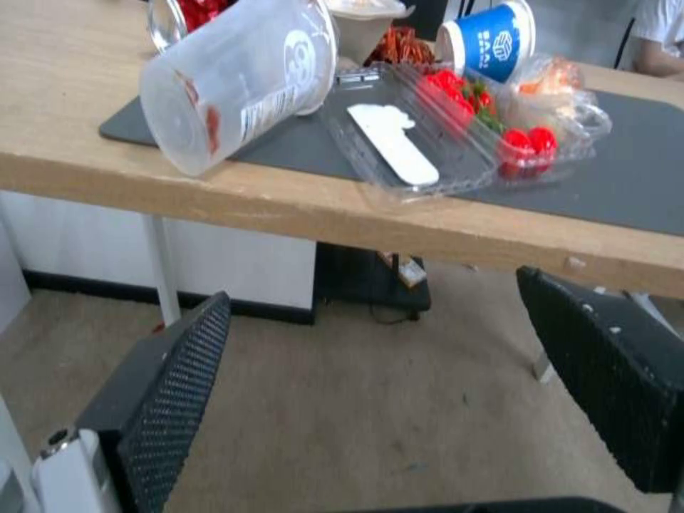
> For this image, determine the depth of pixel (258, 266). Use meters. Number only.
1.046
> What's the range from the camera to pixel (625, 164) in meters? Number only.
0.342
> Pixel (583, 395) is how far from the camera in meters? Number only.
0.086
> Which has more distance from the camera: pixel (298, 404) or pixel (649, 376)?
pixel (298, 404)
> How far is pixel (368, 288) from me, looking through this camera in meters? Number only.
1.200
